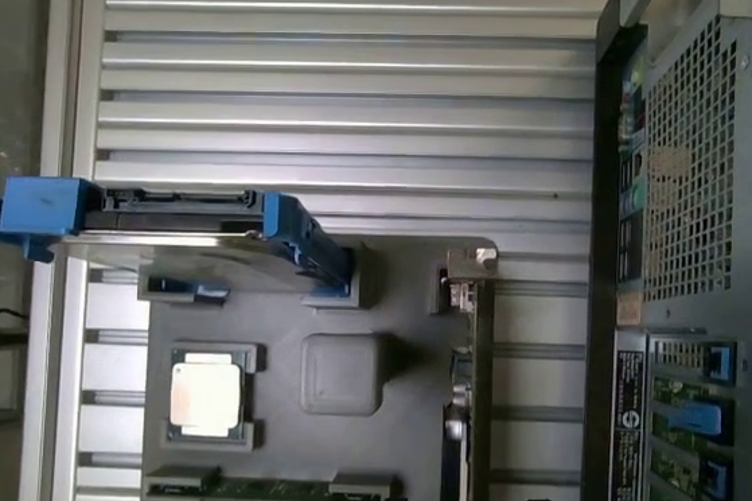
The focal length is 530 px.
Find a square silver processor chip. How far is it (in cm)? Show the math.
Pixel: (205, 388)
Endpoints: (204, 435), (206, 362)
Size in pixels = √((206 − 204)² + (435 − 362)²) = 73 px
Real size ≈ 4.4 cm
Distance from the camera = focal length × real size / size in pixels = 530 × 4.4 / 73 = 31.9 cm
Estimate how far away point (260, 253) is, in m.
0.198
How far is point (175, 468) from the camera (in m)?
0.324
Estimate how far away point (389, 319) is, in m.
0.332
